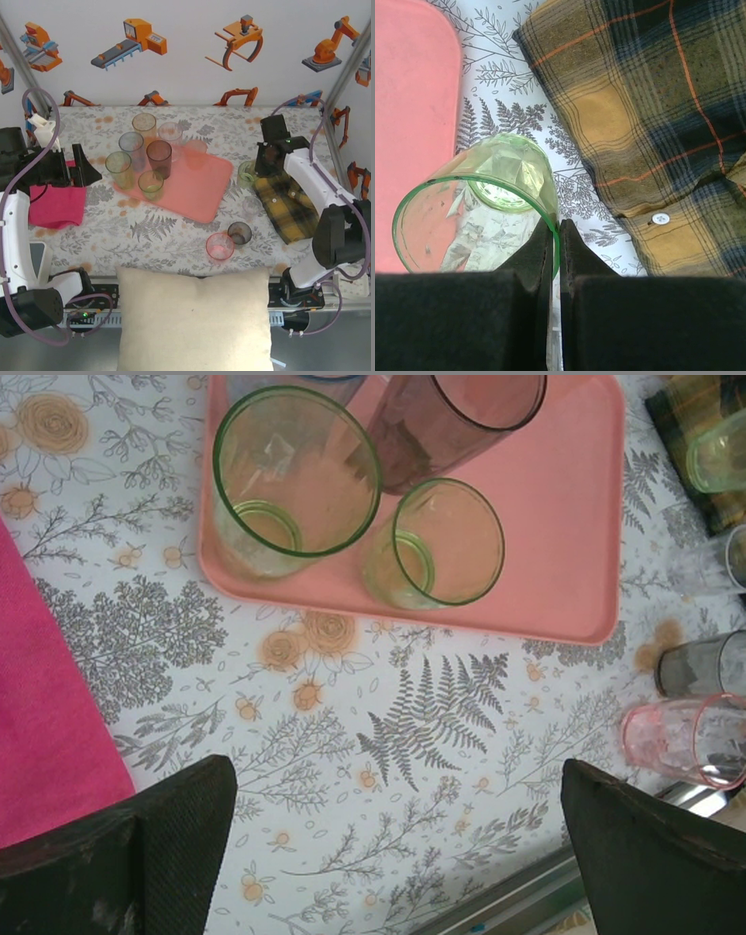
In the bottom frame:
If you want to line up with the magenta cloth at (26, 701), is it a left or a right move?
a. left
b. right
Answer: a
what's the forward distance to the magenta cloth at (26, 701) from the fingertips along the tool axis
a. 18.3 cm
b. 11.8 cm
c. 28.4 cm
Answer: b
